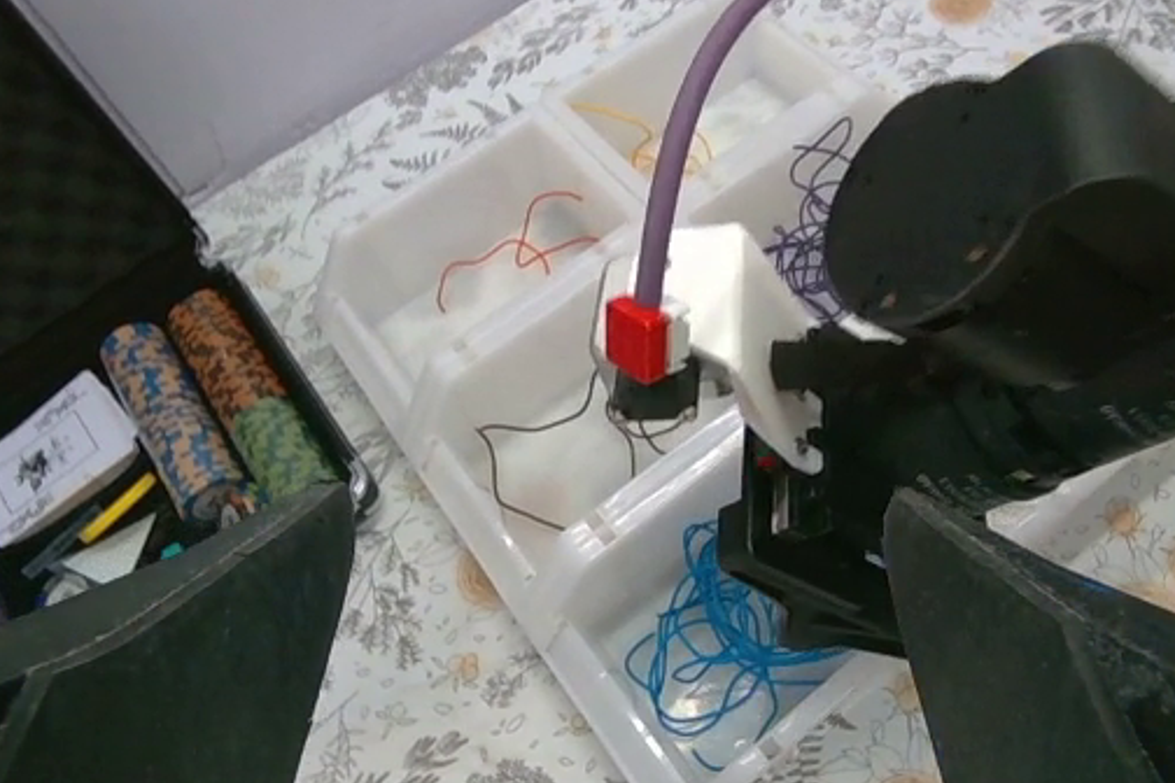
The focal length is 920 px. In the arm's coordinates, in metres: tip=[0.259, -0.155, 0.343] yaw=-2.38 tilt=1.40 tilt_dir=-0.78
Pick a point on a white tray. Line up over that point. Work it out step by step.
White tray: pixel (586, 583)
Spot straight below the gripper: (715, 775)
Error right in the image ~ -0.053 m
Error up in the image ~ 0.074 m
Image right, in the arm's axes = (cos(yaw), sin(yaw)) = (cos(-2.38), sin(-2.38)) = (-0.724, -0.690)
Image up, in the arm's axes = (-sin(yaw), cos(yaw)) = (0.690, -0.724)
Move = error right * image right + error up * image up = -0.053 * (-0.724, -0.690) + 0.074 * (0.690, -0.724) = (0.089, -0.017) m
Target = tip + move = (0.259, -0.155) + (0.089, -0.017) = (0.348, -0.172) m
Distance to move = sqrt(0.089**2 + (-0.017)**2) = 0.091 m
Lined up before the move (within 0.02 m)? 0.091 >= 0.02, so no
